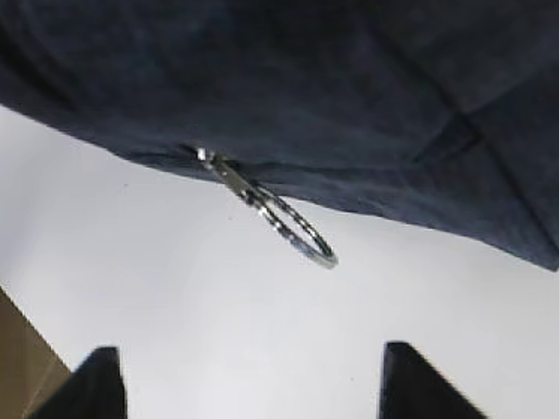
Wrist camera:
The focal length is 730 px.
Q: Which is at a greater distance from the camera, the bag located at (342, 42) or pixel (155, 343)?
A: Pixel (155, 343).
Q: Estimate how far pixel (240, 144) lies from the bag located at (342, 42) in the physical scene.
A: 4.2 cm.
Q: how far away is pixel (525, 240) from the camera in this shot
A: 18.9 cm.
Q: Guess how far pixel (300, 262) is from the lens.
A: 26.6 cm.
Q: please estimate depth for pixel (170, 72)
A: 9.8 cm.
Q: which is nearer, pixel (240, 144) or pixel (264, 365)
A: Pixel (240, 144).
